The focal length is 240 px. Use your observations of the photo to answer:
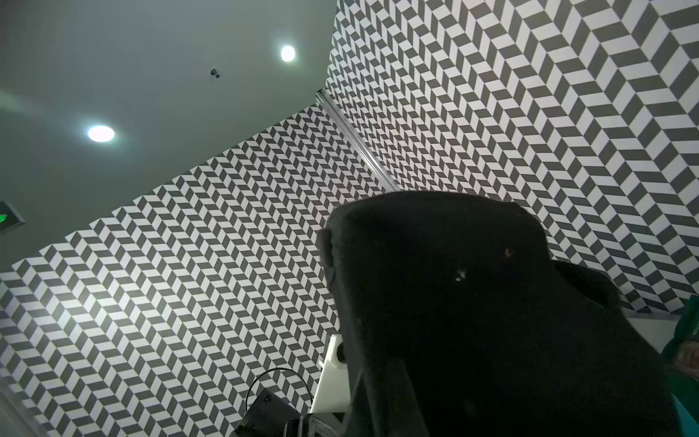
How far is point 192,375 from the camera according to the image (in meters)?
0.588

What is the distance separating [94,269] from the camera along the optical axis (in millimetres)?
585

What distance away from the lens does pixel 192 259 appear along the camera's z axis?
0.642 meters

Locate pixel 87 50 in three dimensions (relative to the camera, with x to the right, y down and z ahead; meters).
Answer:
(-0.451, -0.268, 0.398)

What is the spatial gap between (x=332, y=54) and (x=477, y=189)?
526 millimetres

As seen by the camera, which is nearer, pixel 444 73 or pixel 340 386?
pixel 340 386

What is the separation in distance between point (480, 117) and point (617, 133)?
0.660 ft

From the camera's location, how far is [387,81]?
0.594 metres

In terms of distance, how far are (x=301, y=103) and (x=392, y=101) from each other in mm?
338

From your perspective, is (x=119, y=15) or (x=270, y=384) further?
(x=270, y=384)

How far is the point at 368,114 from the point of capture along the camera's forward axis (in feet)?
2.390

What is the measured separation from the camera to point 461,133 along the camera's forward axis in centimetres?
53.2

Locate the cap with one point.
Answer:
[473,321]

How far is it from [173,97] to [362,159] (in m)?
0.512

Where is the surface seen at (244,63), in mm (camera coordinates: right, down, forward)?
(-279, -359, 572)

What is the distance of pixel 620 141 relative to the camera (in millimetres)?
351

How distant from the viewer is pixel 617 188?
15.23 inches

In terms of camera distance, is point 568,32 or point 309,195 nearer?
point 568,32
